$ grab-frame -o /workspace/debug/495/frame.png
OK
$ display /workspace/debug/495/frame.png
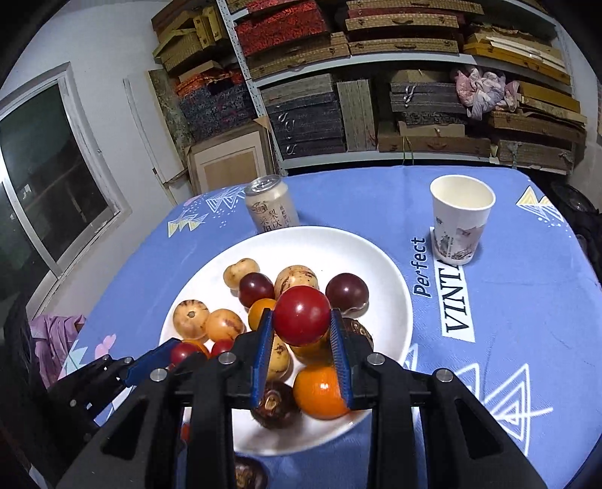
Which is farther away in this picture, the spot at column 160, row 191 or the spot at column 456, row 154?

the spot at column 160, row 191

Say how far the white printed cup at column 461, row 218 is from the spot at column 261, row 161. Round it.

47 inches

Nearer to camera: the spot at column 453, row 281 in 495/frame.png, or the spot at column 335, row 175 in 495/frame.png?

the spot at column 453, row 281 in 495/frame.png

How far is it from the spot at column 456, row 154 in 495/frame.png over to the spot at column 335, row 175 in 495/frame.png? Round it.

36 inches

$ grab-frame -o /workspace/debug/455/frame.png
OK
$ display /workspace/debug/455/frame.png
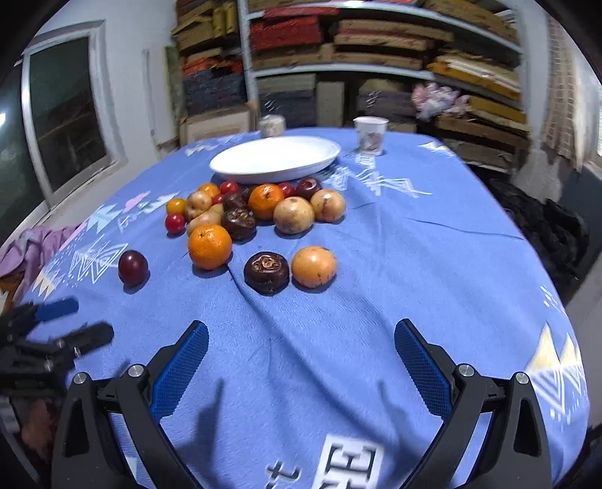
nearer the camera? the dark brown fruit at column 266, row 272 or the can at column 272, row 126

the dark brown fruit

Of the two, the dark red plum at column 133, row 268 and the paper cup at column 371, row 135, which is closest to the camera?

the dark red plum

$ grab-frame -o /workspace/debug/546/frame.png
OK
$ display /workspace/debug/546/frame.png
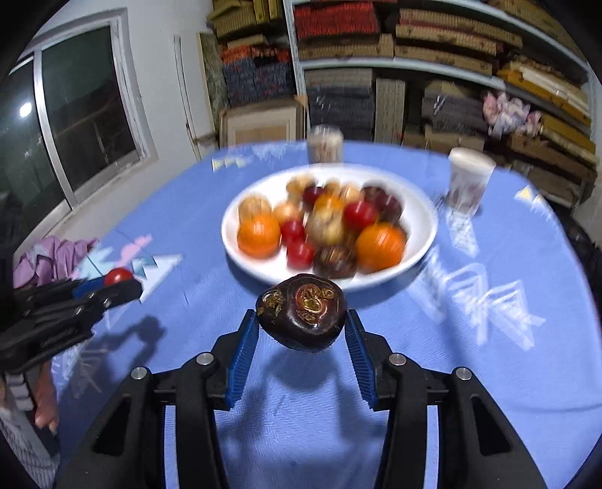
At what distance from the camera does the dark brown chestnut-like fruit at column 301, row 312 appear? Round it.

4 inches

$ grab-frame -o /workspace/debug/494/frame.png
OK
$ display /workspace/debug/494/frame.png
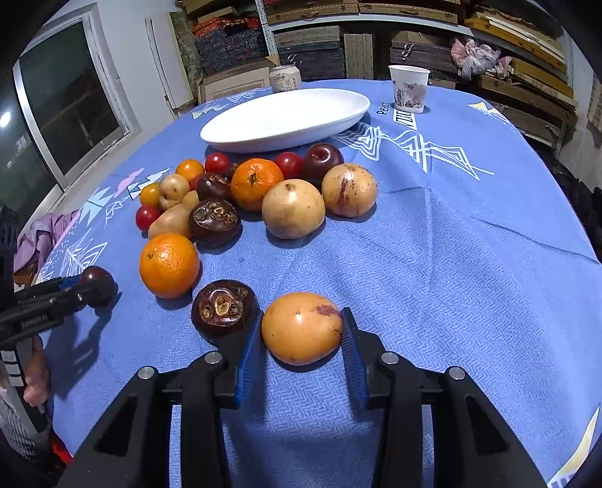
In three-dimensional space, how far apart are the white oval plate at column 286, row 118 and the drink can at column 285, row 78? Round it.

5 inches

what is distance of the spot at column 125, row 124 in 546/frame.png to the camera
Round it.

35 inches

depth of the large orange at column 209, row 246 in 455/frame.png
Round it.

8 inches

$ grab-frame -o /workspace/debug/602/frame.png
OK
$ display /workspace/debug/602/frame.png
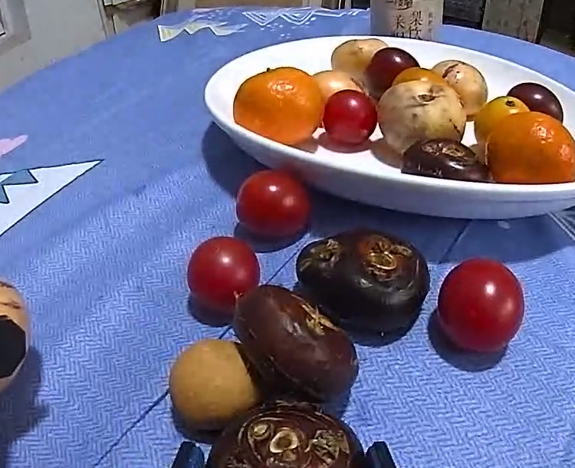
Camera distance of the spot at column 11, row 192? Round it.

11 inches

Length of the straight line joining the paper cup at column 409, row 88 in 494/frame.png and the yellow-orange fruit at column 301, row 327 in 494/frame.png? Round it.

16 inches

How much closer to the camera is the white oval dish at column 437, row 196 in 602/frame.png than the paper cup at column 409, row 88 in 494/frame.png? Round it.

4 inches

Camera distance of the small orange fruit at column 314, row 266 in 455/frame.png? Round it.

8 inches

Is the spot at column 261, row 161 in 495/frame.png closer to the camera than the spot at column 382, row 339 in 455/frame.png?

no

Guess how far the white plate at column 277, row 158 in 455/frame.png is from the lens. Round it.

19 inches

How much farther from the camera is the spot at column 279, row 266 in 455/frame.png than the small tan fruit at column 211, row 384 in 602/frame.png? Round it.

3 inches

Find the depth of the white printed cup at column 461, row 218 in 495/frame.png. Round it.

7 inches

